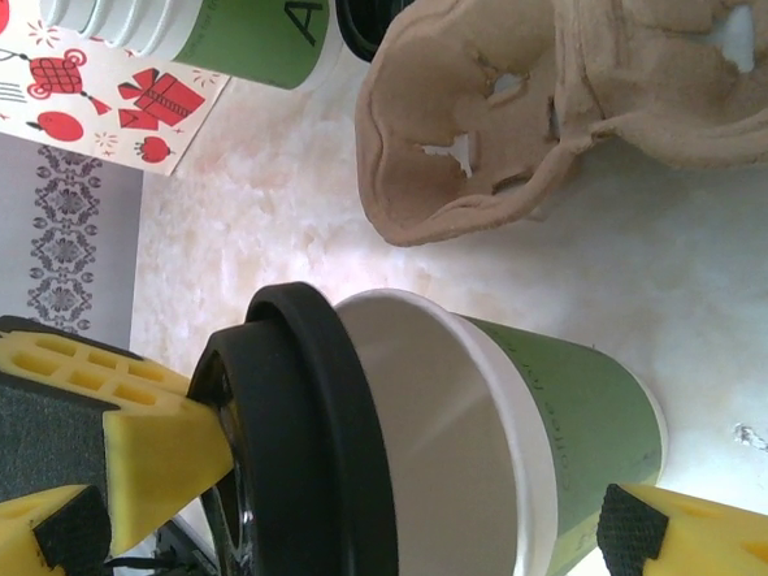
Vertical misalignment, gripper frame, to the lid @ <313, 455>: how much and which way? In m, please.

Up by 0.012 meters.

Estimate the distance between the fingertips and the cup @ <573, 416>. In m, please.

About 0.060 meters.

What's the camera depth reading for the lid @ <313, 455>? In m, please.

About 0.090 meters.

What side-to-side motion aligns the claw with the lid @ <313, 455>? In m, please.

Left by 0.007 meters.

